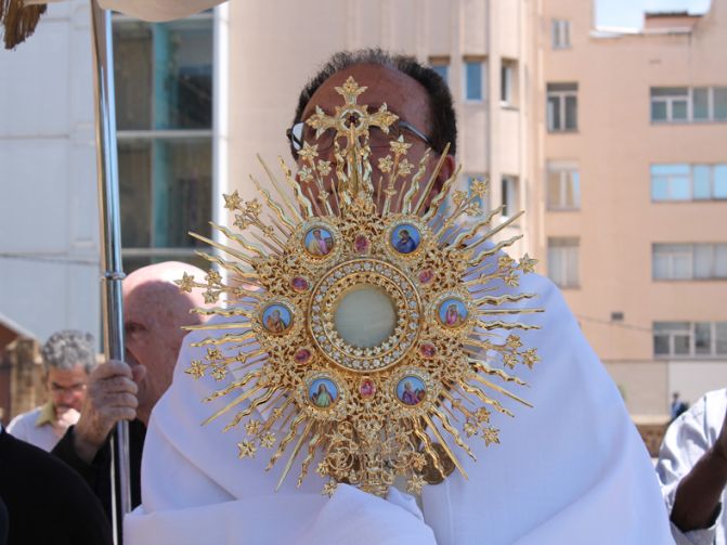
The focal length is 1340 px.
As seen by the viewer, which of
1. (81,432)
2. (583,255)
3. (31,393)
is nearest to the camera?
(81,432)

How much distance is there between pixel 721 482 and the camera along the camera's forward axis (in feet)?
10.2

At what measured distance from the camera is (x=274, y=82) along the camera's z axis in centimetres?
1723

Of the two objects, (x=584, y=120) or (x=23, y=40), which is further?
(x=584, y=120)

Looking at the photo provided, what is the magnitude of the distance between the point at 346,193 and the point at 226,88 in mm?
16097

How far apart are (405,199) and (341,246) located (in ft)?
0.44

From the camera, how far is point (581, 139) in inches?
1090

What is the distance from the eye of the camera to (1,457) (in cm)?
270

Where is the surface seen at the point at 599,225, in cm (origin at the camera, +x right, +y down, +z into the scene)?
(489, -96, 2768)

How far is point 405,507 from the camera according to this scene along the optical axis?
2061 millimetres

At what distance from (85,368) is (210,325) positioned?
10.9ft

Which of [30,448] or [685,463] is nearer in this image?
[30,448]

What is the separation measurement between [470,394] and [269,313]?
0.38 meters

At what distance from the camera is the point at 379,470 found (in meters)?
2.05

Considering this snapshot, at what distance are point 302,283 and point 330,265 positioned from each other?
0.17ft

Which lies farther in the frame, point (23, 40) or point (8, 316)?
point (8, 316)

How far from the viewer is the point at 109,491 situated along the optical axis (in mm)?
3317

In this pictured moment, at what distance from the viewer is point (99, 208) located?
3102mm

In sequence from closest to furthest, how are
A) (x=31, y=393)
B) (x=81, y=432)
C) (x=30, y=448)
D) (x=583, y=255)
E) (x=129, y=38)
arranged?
(x=30, y=448), (x=81, y=432), (x=31, y=393), (x=129, y=38), (x=583, y=255)

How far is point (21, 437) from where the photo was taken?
16.8ft

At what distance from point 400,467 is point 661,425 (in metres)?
16.4

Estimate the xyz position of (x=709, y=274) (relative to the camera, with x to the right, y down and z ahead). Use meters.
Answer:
(7.18, 0.05, 27.80)

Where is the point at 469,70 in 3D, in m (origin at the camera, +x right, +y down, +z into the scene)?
(1.60, -3.03, 20.10)
